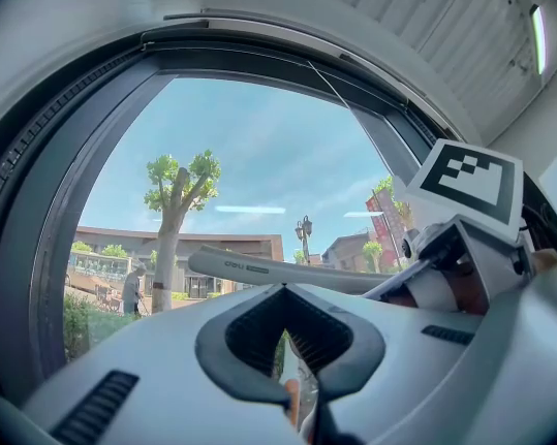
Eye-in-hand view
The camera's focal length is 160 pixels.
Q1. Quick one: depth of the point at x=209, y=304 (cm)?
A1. The depth is 7.7 cm.

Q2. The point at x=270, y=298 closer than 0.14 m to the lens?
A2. Yes.

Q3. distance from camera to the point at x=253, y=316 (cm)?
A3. Estimated at 7.5 cm.

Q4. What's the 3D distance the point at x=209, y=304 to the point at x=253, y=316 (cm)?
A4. approx 2.5 cm

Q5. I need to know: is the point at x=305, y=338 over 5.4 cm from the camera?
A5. Yes.

